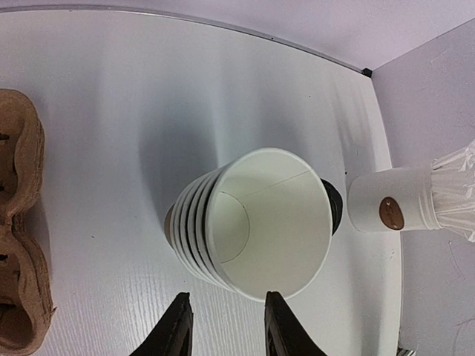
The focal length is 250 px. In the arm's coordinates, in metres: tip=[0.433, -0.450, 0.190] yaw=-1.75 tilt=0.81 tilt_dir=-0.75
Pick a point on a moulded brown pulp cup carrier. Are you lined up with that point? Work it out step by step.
Moulded brown pulp cup carrier: at (18, 229)
Going straight down, the gripper lands at: (146, 256)
Error right in the image: about -0.121 m
Error up in the image: about 0.021 m
Image right, in the arm's axes = (cos(yaw), sin(yaw)) = (cos(-1.75), sin(-1.75)) = (-0.178, -0.984)
Image up, in the arm's axes = (-sin(yaw), cos(yaw)) = (0.984, -0.178)
Move = error right * image right + error up * image up = -0.121 * (-0.178, -0.984) + 0.021 * (0.984, -0.178) = (0.042, 0.115) m
Target = tip + move = (0.433, -0.450) + (0.042, 0.115) = (0.475, -0.335) m
Distance to move = sqrt(0.042^2 + 0.115^2) = 0.122 m
Lined up (within 0.02 m)? 0.122 >= 0.02, so no
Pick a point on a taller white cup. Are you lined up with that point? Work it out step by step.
Taller white cup: at (367, 211)
Going straight down, the gripper lands at: (146, 256)
Error right in the image: about 0.319 m
Error up in the image: about 0.051 m
Image right, in the arm's axes = (cos(yaw), sin(yaw)) = (cos(-1.75), sin(-1.75)) = (-0.178, -0.984)
Image up, in the arm's axes = (-sin(yaw), cos(yaw)) = (0.984, -0.178)
Move = error right * image right + error up * image up = 0.319 * (-0.178, -0.984) + 0.051 * (0.984, -0.178) = (-0.007, -0.323) m
Target = tip + move = (0.433, -0.450) + (-0.007, -0.323) = (0.426, -0.773) m
Distance to move = sqrt((-0.007)^2 + (-0.323)^2) = 0.323 m
Lined up (within 0.02 m)? 0.323 >= 0.02, so no
